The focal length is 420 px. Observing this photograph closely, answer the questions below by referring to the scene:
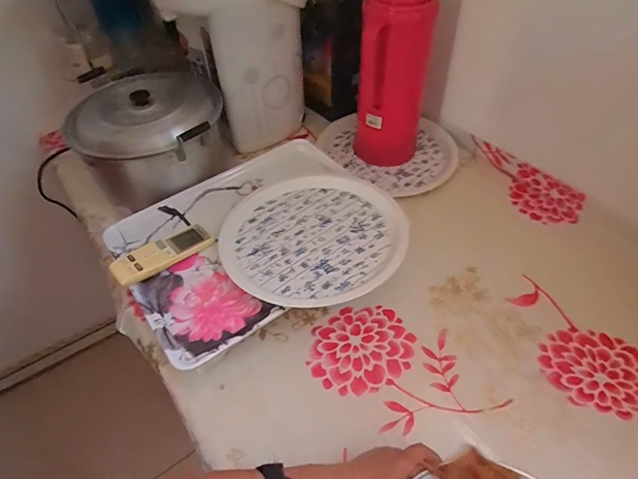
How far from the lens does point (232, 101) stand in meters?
0.843

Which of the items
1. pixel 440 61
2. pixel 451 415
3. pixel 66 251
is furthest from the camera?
pixel 66 251

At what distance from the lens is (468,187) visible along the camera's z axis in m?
0.823

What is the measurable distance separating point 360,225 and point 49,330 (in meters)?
1.264

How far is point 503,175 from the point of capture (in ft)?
2.810

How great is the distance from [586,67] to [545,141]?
0.443 ft

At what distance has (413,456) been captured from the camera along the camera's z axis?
0.459m

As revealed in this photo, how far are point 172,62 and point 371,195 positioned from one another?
1.826 feet

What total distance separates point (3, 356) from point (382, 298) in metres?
1.367

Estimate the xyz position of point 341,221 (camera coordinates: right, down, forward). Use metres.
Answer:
(0.037, -0.031, 0.707)

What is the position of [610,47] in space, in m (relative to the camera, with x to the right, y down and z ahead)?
(0.480, -0.317, 0.698)

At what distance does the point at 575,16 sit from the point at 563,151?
228 mm

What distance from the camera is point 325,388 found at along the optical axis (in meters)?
0.574

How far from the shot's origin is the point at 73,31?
78.7cm

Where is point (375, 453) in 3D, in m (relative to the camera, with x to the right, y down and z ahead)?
(0.062, 0.237, 0.463)

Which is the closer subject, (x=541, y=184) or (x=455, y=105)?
(x=541, y=184)

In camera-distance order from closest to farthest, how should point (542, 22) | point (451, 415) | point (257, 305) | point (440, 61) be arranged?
point (451, 415) → point (257, 305) → point (542, 22) → point (440, 61)

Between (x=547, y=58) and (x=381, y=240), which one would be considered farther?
(x=547, y=58)

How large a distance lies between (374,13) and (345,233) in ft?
1.226

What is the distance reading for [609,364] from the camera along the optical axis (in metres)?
0.590

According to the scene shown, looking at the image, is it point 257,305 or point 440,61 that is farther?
point 440,61

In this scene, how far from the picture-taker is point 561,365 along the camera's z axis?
23.08 inches

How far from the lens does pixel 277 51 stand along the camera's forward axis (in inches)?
32.37
